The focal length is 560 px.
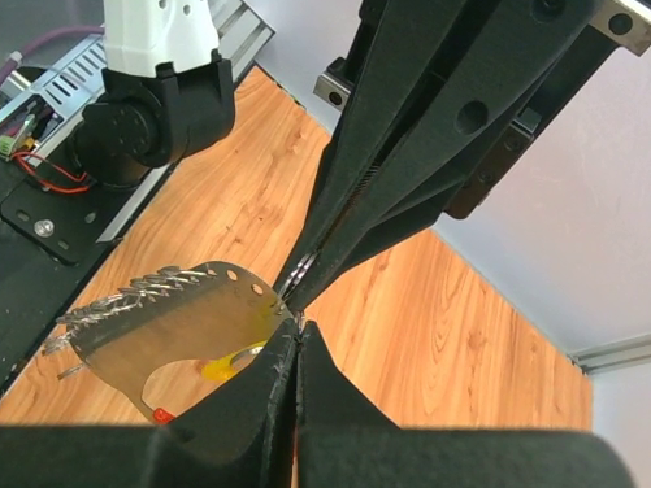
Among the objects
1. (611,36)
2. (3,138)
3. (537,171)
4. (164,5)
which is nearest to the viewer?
(611,36)

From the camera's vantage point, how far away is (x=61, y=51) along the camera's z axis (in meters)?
0.498

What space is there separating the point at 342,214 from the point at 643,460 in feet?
2.655

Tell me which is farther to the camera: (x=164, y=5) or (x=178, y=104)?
(x=178, y=104)

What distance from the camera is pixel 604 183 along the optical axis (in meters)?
0.702

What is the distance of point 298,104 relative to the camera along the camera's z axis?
2.248ft

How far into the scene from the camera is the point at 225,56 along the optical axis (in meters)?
0.631

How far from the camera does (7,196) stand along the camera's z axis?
1.361 ft

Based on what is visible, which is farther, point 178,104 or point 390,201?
point 178,104

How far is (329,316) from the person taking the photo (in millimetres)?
585

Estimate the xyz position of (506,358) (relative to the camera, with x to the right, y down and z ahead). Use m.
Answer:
(0.247, 0.157, 0.761)

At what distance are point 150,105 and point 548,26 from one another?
0.951ft

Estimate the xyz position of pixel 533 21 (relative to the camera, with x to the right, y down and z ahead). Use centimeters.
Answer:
(5.3, -5.6, 14.2)

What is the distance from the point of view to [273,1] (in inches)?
26.37

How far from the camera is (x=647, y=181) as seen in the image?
2.240ft

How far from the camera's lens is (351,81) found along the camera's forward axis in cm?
21.4

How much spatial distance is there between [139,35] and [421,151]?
0.855 ft

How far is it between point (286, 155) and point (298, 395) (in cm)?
55.4

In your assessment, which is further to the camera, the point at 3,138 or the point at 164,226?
the point at 164,226

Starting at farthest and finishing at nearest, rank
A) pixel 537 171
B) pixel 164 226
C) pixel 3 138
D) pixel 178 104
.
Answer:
pixel 537 171 > pixel 164 226 > pixel 3 138 > pixel 178 104

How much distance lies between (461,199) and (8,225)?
1.141ft

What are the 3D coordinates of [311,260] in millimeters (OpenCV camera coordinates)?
(-4, 5, 171)

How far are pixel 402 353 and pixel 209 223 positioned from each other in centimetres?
26.5
